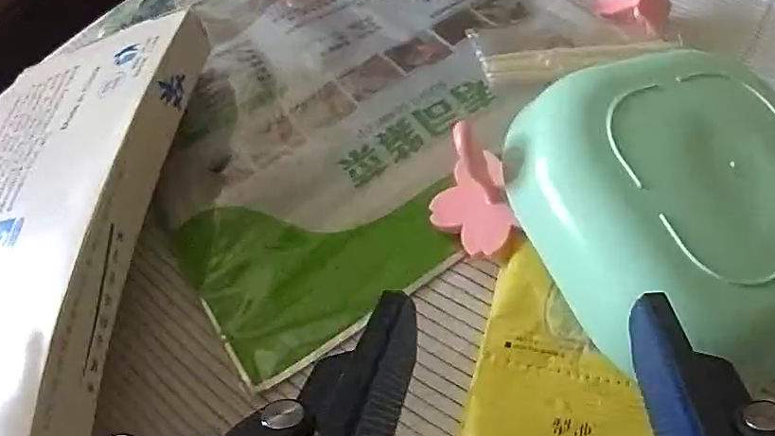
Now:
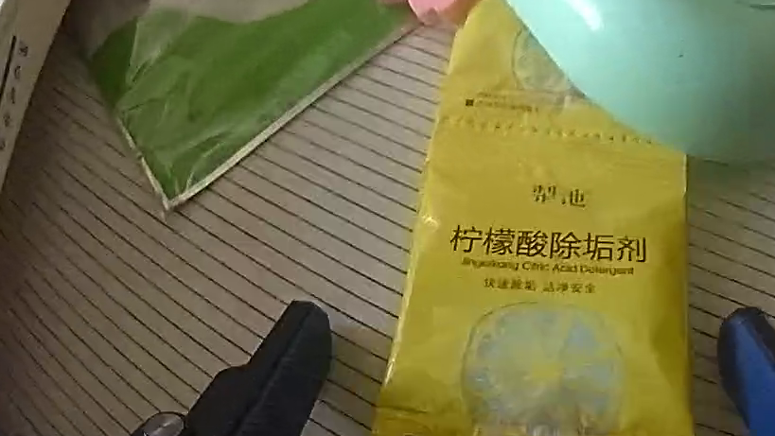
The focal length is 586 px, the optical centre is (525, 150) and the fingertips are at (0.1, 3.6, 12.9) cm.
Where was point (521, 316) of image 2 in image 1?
out of view
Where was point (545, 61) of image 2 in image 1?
[570, 316]
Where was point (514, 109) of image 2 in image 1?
[543, 353]
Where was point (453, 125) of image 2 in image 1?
[494, 362]
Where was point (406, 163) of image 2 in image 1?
[455, 382]
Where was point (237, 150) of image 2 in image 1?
[312, 350]
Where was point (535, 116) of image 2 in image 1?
[559, 360]
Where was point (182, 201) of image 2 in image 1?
[265, 388]
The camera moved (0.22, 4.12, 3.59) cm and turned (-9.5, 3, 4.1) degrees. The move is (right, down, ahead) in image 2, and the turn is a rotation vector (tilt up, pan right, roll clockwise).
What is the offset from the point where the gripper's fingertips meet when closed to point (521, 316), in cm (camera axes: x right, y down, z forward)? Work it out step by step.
Match in image 1: out of view, so can't triangulate
Estimated depth ≈ 10.8 cm
Right of the camera = (x - centre x) · depth / focal length = (521 - 525) · 10.8 / 586 = -0.1 cm
Down from the camera = (y - centre y) · depth / focal length = (316 - 150) · 10.8 / 586 = 3.1 cm
Offset = (right, down, depth) - fingertips = (-0.1, 3.1, 10.8) - (0.1, 3.6, 12.9) = (-0.2, -0.5, -2.1) cm
Would closing now pinch that exact spot? maybe
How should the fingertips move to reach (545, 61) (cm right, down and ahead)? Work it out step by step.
Match in image 1: (570, 316)
Lens distortion: small
Without the rotation = (570, 316) rotated by (9.5, -3, -4.1) degrees = (546, 212)
Shift in y = 212 - 61 = 151 px
Pixels from centre = 212 - 150 = 62 px
Depth = (focal length · move down - pixels from centre · move ahead) / shift = (586 · 4.12 - 62 · 3.59) / 151 = (2414.32 - 222.58) / 151 = 2191.74 / 151 = 14.5 cm
Right of the camera = (x - centre x) · depth / focal length = (545 - 525) · 14.5 / 586 = 0.5 cm
Down from the camera = (y - centre y) · depth / focal length = (61 - 150) · 14.5 / 586 = -2.2 cm
Offset = (right, down, depth) - fingertips = (0.5, -2.2, 14.5) - (0.1, 3.6, 12.9) = (0.4, -5.8, 1.6) cm
Would closing now pinch that exact spot? no
